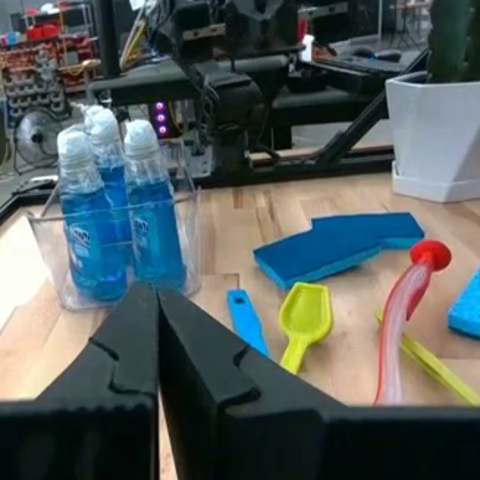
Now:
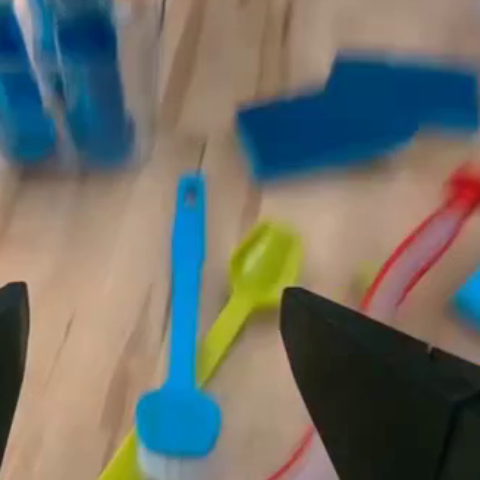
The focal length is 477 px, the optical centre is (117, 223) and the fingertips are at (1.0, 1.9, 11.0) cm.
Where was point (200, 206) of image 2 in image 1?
[248, 305]
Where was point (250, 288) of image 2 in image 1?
[302, 328]
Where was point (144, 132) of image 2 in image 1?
[194, 268]
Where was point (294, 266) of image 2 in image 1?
[328, 312]
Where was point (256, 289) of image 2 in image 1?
[307, 328]
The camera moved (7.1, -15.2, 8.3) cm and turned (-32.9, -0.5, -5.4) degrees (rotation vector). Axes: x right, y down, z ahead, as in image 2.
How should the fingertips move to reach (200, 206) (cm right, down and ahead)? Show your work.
Match in image 1: (248, 305)
Lens distortion: small
With the camera's turn undone = (248, 305) rotated by (32.9, 0.5, 5.4) degrees = (266, 33)
Disparity in y = 33 - 206 = -173 px
Pixels from centre = 33 - 223 = -190 px
Depth = (focal length * move down - pixels from centre * move ahead) / disparity = (477 * (-15.2) - (-190) * 8.3) / (-173) = (-7250.4 - (-1577)) / (-173) = -5673.4 / (-173) = 32.8 cm
Right of the camera = (x - centre x) * depth / focal length = (200 - 117) * 32.8 / 477 = 5.7 cm
Down from the camera = (y - centre y) * depth / focal length = (206 - 223) * 32.8 / 477 = -1.2 cm
Offset = (right, down, depth) - fingertips = (5.7, -1.2, 32.8) - (1.0, 1.9, 11.0) = (4.7, -3.1, 21.8) cm
If I closed now, would that point be between the fingertips? no
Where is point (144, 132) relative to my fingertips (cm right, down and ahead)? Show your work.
Match in image 1: (194, 268)
Lens distortion: small
With the camera's turn undone = (194, 268) rotated by (32.9, 0.5, 5.4) degrees = (217, -16)
Disparity in y = -16 - 132 = -148 px
Pixels from centre = -16 - 223 = -239 px
Depth = (focal length * move down - pixels from centre * move ahead) / disparity = (477 * (-15.2) - (-239) * 8.3) / (-148) = (-7250.4 - (-1983.7)) / (-148) = -5266.7 / (-148) = 35.6 cm
Right of the camera = (x - centre x) * depth / focal length = (144 - 117) * 35.6 / 477 = 2.0 cm
Down from the camera = (y - centre y) * depth / focal length = (132 - 223) * 35.6 / 477 = -6.8 cm
Offset = (right, down, depth) - fingertips = (2.0, -6.8, 35.6) - (1.0, 1.9, 11.0) = (1.0, -8.7, 24.6) cm
If I closed now, would that point be between the fingertips? no
